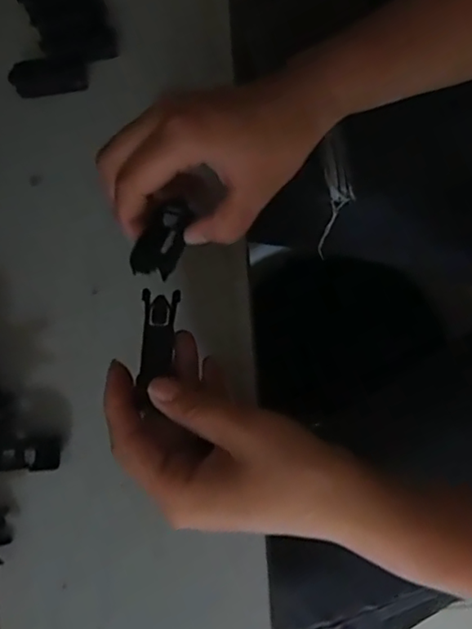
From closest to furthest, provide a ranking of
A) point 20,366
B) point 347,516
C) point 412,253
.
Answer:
point 347,516 → point 20,366 → point 412,253

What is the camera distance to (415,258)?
1.569 feet

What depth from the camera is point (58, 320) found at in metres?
0.377

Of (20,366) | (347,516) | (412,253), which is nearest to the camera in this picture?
(347,516)

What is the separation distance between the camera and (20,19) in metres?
0.415

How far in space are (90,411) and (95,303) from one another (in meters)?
0.066

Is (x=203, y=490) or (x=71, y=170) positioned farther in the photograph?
(x=71, y=170)

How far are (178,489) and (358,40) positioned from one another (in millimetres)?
245

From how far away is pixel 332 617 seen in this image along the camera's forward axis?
43.2 cm

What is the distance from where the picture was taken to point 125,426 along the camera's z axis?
287mm

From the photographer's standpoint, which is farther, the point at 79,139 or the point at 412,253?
the point at 412,253

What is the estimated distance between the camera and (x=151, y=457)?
275 millimetres

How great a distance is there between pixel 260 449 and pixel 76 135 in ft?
0.851

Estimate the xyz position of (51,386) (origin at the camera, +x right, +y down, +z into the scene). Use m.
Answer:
(-0.110, 0.042, 0.371)

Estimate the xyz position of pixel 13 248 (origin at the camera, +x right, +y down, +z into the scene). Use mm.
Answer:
(-143, -44, 395)

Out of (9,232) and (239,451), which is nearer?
(239,451)

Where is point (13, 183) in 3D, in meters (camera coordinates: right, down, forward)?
(-0.148, -0.089, 0.404)

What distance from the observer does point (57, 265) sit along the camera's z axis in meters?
0.387

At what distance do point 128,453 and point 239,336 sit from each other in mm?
103

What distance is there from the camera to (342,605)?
433 mm

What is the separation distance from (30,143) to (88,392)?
0.175 m

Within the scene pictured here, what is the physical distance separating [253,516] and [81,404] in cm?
15.3

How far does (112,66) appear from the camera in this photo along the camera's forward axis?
0.404m
